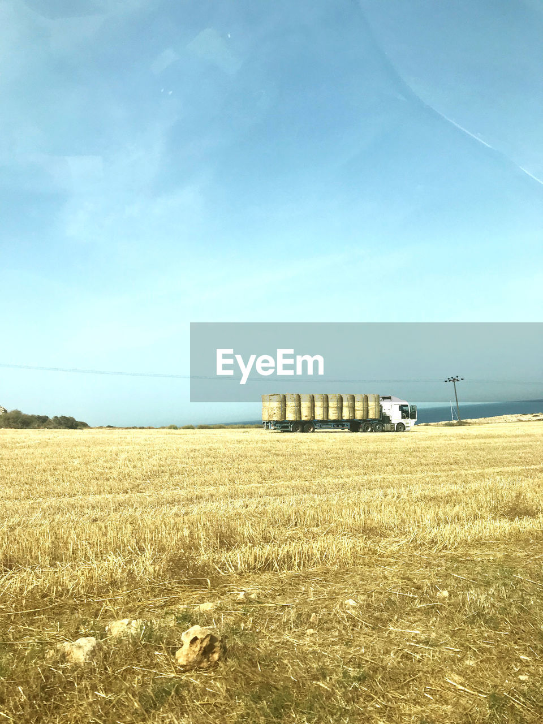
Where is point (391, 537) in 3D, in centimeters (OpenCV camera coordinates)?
(195, 284, 847)

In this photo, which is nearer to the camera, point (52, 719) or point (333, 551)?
point (52, 719)

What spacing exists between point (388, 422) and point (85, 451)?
3581 centimetres

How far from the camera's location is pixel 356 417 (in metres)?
52.4

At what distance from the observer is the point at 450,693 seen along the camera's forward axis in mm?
3795

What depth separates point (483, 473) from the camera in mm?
19250

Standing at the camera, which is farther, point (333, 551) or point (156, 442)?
point (156, 442)

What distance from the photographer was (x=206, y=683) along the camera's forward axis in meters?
3.97

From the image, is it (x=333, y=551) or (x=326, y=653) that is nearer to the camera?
(x=326, y=653)

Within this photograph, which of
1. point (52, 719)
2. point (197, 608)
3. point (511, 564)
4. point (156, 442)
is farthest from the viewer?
point (156, 442)

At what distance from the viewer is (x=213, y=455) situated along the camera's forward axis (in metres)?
25.6

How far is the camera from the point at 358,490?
15.6 metres

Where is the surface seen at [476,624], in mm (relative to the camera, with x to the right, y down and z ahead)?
(1927, 2469, 4902)

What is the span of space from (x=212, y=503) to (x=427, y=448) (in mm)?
19143

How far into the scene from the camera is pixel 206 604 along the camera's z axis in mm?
5570

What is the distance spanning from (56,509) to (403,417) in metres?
47.1

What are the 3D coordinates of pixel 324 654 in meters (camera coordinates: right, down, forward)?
(0.44, 2.45, 4.38)

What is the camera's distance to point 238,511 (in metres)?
10.8

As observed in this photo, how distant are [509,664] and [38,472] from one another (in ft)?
59.5

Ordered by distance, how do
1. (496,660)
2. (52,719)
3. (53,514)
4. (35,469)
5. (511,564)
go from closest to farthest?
(52,719) < (496,660) < (511,564) < (53,514) < (35,469)

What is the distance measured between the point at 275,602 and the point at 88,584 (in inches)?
90.6

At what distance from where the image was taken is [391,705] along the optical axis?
3.66 meters

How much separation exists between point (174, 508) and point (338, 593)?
7011 millimetres
